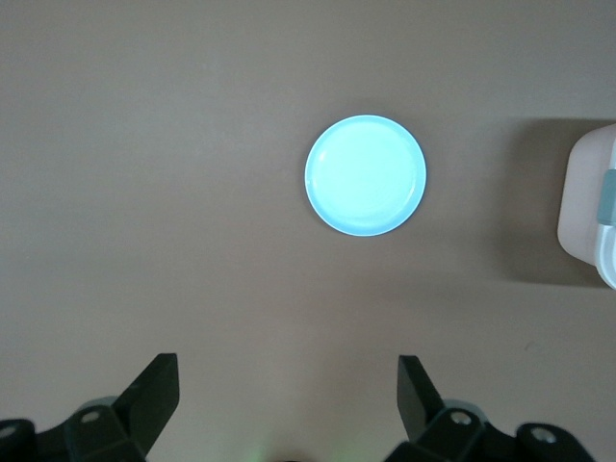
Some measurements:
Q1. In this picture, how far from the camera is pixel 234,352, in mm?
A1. roughly 661 millimetres

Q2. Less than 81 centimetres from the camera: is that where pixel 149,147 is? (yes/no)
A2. yes

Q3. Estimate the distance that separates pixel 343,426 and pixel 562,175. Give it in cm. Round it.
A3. roughly 56 centimetres

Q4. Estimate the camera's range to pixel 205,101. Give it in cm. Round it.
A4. roughly 60 centimetres

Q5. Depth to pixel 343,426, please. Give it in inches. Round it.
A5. roughly 26 inches

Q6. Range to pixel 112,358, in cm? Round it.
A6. roughly 68 centimetres

